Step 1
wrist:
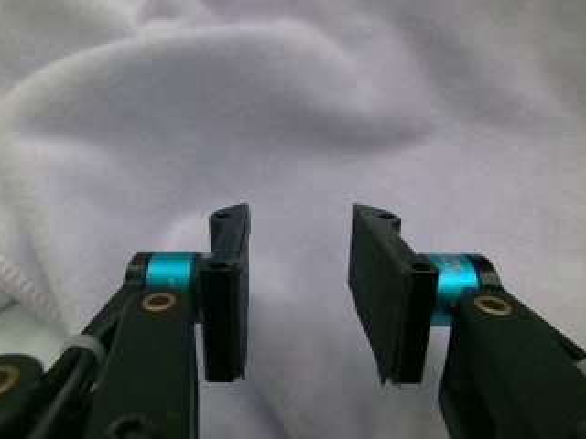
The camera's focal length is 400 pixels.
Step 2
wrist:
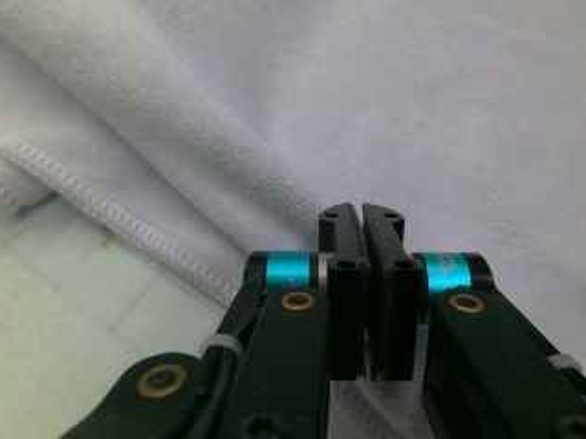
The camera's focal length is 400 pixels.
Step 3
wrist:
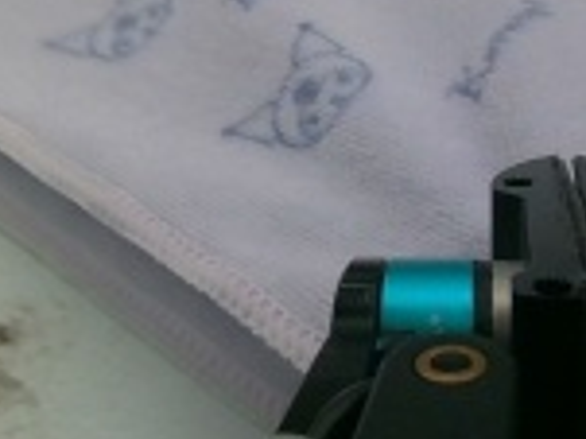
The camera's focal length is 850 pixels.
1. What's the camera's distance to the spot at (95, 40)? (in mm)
200 millimetres
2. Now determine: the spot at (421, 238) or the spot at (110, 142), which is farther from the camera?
The spot at (110, 142)
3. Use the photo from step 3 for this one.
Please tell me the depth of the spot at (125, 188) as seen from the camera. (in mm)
173 millimetres
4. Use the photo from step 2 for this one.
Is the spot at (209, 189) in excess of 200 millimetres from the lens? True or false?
False
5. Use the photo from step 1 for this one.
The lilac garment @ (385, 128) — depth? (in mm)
141 millimetres
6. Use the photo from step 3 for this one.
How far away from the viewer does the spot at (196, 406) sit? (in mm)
161 millimetres
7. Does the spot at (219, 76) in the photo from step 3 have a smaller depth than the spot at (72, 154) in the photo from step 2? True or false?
False
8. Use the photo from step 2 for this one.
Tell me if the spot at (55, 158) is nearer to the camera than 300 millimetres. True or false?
True
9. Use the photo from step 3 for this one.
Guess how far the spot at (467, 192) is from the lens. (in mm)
153 millimetres
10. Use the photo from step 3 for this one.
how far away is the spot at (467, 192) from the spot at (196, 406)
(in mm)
62 millimetres
